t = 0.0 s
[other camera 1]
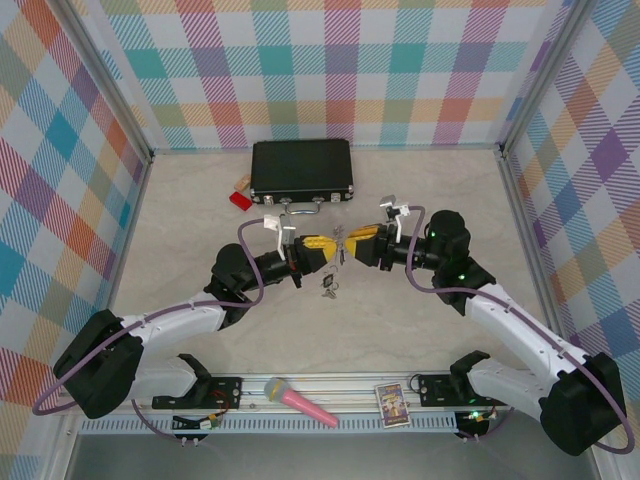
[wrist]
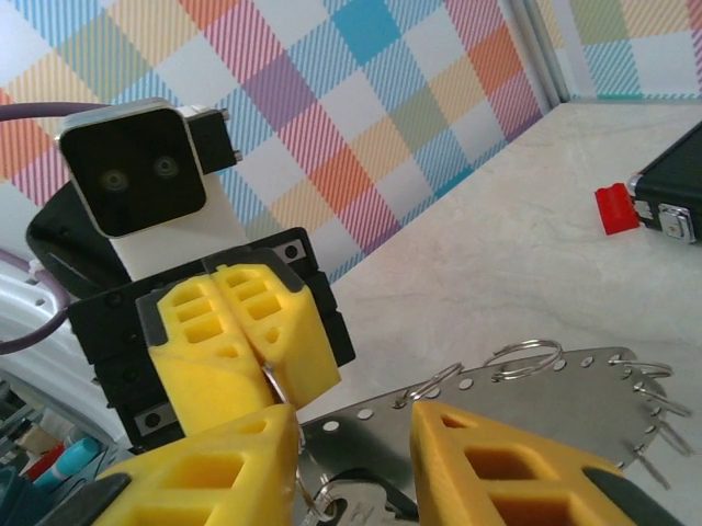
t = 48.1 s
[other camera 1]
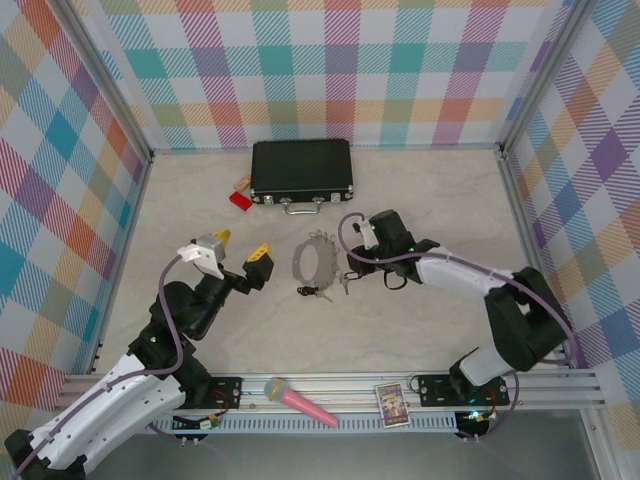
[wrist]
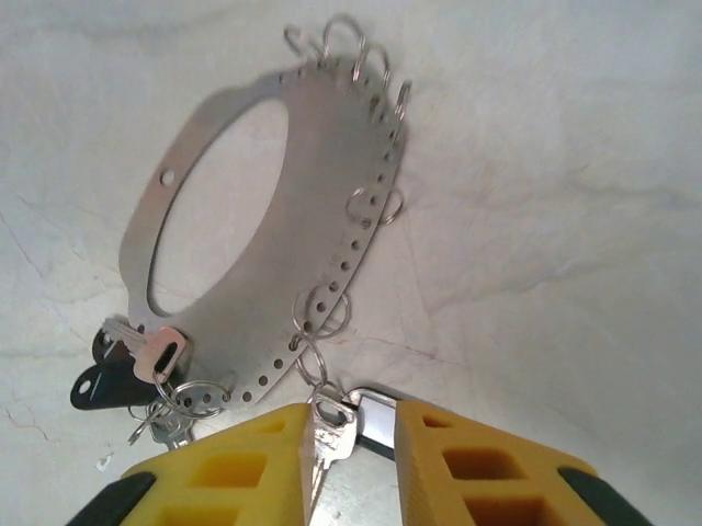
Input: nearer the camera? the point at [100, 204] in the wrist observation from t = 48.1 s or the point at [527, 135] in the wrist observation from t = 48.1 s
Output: point at [527, 135] in the wrist observation from t = 48.1 s
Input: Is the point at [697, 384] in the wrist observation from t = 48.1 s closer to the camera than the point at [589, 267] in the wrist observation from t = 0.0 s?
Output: Yep.
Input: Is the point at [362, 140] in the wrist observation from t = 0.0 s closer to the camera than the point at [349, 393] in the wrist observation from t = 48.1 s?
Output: Nope.
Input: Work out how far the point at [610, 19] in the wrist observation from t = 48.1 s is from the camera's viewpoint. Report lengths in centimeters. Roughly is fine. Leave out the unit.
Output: 16
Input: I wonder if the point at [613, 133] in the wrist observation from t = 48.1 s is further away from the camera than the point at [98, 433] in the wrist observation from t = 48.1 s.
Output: Nope.
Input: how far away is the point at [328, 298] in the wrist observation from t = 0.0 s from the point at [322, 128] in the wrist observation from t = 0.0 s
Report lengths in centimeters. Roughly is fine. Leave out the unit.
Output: 57
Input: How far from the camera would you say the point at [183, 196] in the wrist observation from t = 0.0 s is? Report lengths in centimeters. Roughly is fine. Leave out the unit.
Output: 17
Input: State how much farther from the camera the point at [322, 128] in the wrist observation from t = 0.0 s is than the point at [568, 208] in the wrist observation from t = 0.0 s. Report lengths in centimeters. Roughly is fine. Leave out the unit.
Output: 17
